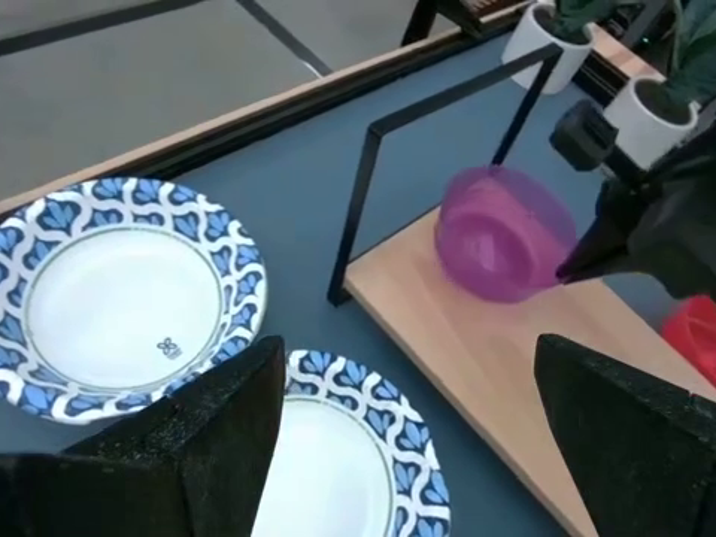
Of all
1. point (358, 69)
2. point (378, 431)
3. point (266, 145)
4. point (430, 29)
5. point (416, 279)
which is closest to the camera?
point (378, 431)

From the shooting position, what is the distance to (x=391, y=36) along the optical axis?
218.3 centimetres

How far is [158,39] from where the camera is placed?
5.890 feet

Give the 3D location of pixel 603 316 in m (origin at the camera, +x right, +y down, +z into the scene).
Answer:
(0.217, 0.043, 0.420)

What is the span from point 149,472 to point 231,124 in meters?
0.469

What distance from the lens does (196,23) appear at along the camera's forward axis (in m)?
1.896

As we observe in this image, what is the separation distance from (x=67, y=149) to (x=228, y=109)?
20.45 inches

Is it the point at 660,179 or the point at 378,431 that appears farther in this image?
the point at 378,431

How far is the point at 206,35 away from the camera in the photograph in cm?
187.3

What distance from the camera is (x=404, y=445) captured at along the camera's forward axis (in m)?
0.329

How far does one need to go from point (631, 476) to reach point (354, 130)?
1.636ft

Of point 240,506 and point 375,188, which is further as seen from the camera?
point 375,188

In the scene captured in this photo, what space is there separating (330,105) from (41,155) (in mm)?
1245

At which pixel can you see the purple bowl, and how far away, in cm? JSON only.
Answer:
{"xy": [497, 236], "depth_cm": 38.0}

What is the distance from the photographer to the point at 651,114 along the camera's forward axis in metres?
0.566

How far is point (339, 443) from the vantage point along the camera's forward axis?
343 millimetres

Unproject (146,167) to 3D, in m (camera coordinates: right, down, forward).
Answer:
(-0.184, -0.088, 0.425)

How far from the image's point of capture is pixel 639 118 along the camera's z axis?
1.889 feet
